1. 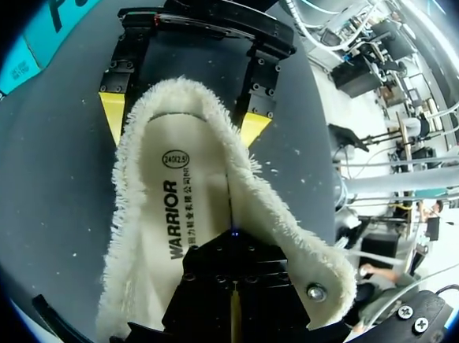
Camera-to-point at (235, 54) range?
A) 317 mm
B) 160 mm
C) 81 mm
B)
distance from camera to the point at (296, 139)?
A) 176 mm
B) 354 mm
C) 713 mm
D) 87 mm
A)
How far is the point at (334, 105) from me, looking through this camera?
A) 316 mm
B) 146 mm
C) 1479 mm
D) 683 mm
C)
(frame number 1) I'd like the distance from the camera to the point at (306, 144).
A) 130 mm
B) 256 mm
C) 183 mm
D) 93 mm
C)
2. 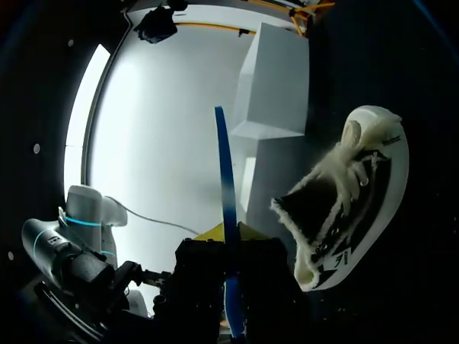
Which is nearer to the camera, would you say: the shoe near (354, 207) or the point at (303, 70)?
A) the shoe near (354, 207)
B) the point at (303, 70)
A)
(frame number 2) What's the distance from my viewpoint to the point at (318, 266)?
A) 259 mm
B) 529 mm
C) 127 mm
C)
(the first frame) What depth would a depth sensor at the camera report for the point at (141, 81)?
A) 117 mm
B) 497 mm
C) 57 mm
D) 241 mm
A)
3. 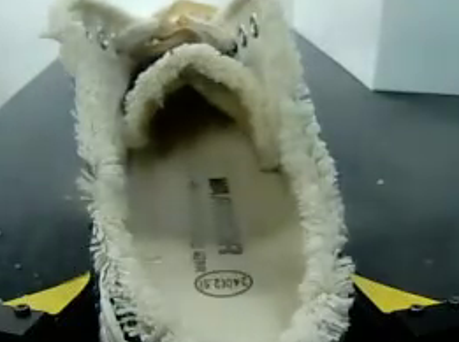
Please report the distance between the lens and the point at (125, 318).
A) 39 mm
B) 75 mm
B)
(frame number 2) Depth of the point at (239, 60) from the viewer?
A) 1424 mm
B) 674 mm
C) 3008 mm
A)
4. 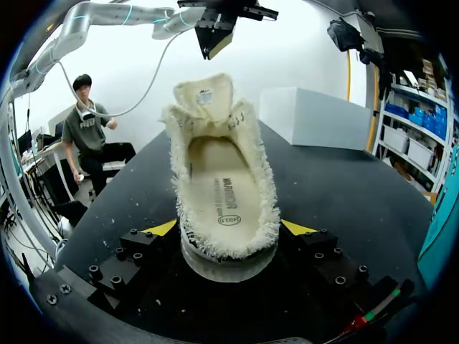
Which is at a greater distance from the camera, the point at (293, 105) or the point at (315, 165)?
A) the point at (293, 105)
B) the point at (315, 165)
A)
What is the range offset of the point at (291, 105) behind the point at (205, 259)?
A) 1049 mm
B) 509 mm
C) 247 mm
C)
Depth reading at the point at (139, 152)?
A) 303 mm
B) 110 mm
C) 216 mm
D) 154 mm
A)
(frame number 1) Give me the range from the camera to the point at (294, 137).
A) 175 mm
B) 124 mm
A)
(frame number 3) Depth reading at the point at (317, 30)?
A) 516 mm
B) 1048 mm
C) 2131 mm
A)
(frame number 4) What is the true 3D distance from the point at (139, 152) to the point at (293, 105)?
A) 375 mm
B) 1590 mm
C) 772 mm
A)
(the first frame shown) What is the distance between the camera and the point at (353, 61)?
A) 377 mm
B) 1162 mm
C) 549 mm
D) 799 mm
B)
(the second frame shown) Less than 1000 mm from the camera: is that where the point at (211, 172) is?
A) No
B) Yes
A)
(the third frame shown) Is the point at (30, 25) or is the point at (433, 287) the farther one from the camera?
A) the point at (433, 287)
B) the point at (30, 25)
B)
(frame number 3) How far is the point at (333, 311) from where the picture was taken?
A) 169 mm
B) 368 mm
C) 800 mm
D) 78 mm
D)
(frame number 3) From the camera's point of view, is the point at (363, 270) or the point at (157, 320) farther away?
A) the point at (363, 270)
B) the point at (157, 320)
A)
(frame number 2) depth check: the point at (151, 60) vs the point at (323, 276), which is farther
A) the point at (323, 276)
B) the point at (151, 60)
B)
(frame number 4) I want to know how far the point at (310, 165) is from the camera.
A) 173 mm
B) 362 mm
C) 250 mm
C)
